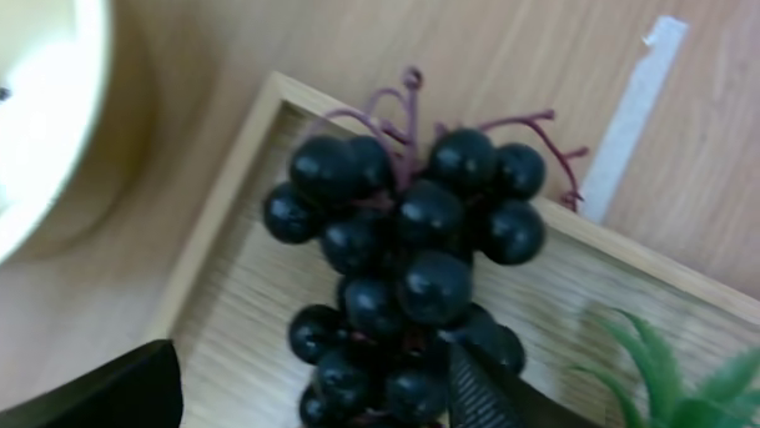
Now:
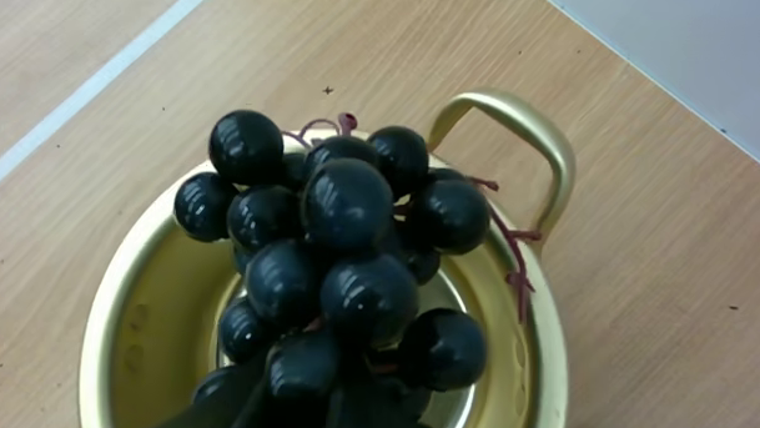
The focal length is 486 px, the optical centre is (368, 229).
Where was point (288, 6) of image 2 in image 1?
out of view
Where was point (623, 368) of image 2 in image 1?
[287, 1]
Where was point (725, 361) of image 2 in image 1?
out of view
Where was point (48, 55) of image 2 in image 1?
out of view
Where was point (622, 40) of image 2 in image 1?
out of view
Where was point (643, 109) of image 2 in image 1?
out of view
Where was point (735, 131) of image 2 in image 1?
out of view
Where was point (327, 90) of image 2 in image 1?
out of view
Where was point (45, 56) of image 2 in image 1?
out of view
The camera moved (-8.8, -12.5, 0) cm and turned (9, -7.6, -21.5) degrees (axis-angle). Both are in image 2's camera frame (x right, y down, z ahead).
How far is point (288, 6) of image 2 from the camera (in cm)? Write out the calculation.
In image 1: out of view, so can't triangulate
Estimated depth ≈ 27.4 cm
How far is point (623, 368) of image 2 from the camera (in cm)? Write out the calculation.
In image 1: (287, 1)
Lens distortion: small
Without the rotation = (287, 1) rotated by (-9, 7.6, 21.5) degrees = (423, 86)
Shift in y = 86 - 368 = -282 px
Pixels from centre = 86 - 229 = -143 px
Depth = (focal length × move down - pixels from centre × move ahead) / shift = (486 × (-12.5) - (-143) × 0) / (-282) = (-6075 - 0) / (-282) = -6075 / (-282) = 21.5 cm
